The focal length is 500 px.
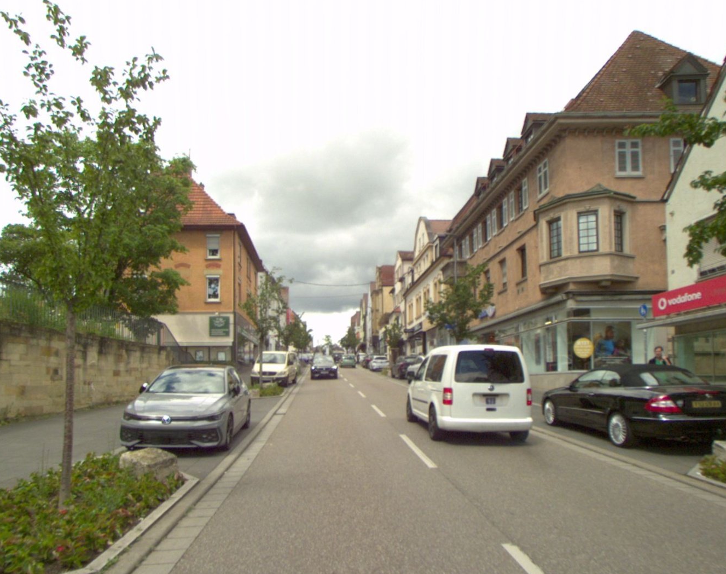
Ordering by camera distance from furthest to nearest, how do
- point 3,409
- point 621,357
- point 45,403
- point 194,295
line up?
point 194,295 > point 621,357 > point 45,403 > point 3,409

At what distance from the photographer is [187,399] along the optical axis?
28.6 feet

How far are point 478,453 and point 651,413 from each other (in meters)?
2.72

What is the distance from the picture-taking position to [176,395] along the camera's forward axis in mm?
9846

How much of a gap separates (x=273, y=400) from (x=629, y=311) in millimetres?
14229

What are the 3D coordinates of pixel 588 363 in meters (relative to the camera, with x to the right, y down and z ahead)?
(9.92, 3.48, 22.50)

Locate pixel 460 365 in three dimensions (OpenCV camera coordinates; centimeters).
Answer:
(156, 130, 815)

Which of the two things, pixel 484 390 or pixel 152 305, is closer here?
pixel 484 390

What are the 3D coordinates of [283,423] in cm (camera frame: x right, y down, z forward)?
(-212, 356, 1247)

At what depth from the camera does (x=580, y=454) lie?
8672 mm

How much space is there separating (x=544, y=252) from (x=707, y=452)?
519 inches

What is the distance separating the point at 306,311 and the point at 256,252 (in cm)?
1732

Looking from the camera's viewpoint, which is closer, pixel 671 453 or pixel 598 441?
pixel 671 453

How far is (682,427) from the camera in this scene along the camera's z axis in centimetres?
759

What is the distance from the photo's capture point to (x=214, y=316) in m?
36.3

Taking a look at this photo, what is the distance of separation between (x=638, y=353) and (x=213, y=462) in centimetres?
1780

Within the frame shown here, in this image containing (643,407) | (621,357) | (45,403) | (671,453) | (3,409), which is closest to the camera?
(643,407)

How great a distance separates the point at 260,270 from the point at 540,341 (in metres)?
33.5

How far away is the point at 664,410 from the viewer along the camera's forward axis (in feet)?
25.7

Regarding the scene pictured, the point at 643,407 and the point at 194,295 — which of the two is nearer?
the point at 643,407

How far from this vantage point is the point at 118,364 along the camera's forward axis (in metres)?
15.3

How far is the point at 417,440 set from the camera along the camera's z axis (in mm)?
9867

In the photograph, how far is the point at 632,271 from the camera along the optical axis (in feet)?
64.7
